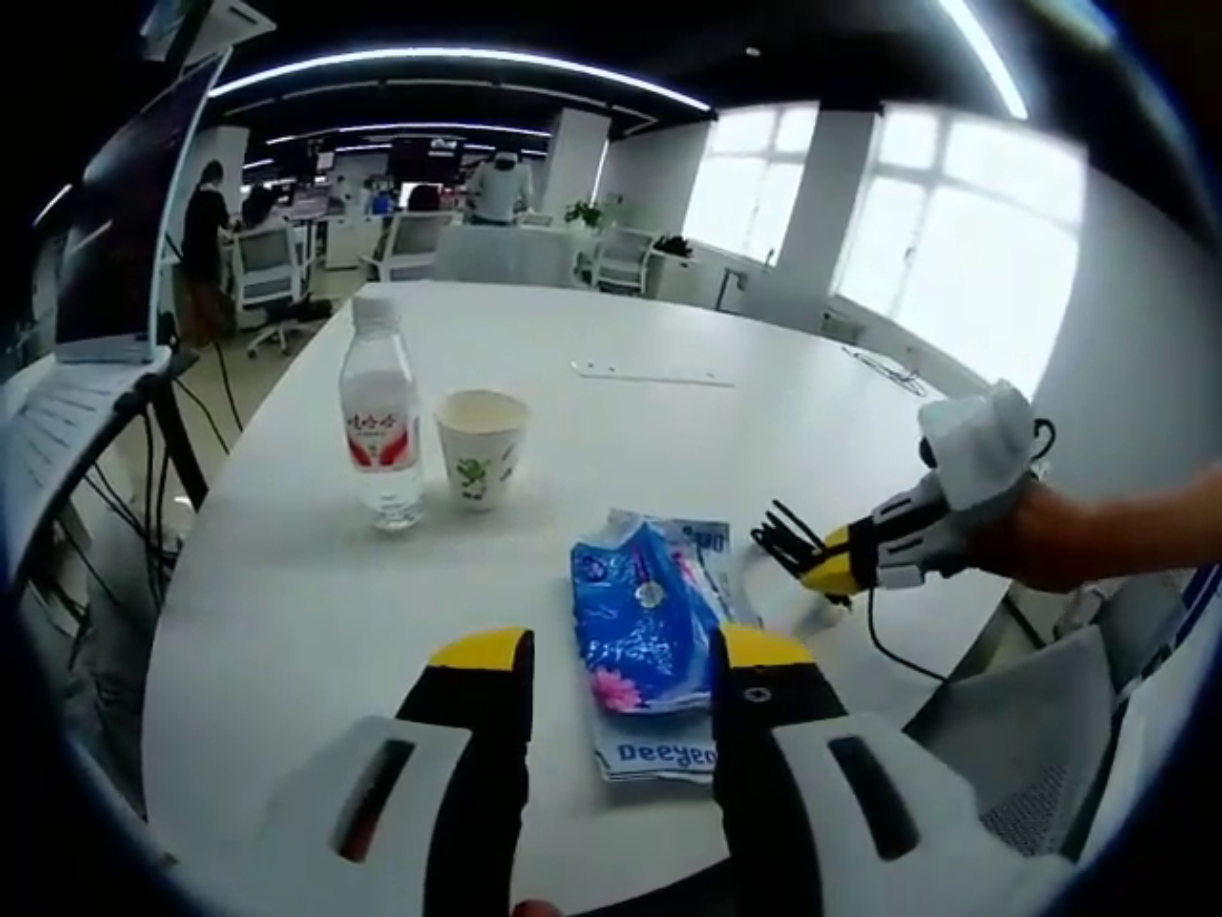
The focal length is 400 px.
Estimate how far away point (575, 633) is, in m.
0.23
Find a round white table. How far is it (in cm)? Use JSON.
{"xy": [631, 449], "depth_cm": 44.5}
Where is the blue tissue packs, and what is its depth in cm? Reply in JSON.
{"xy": [644, 627], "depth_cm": 23.4}
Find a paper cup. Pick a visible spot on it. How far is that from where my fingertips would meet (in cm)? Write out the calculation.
Where the fingertips would meet: at (615, 611), depth ~ 12.4 cm
Paper cup: at (480, 447), depth ~ 27.7 cm
Forward = object depth - fingertip depth = 27.7 - 12.4 = 15.3 cm
Right of the fingertips ~ -10.0 cm
Down from the fingertips ~ -5.6 cm
Total distance = sqrt(forward**2 + right**2 + down**2) = sqrt(15.3**2 + (-10.0)**2 + (-5.6)**2) = 19.1 cm
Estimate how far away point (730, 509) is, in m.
0.40
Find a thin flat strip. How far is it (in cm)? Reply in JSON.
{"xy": [650, 375], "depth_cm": 64.2}
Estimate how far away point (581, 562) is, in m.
0.26
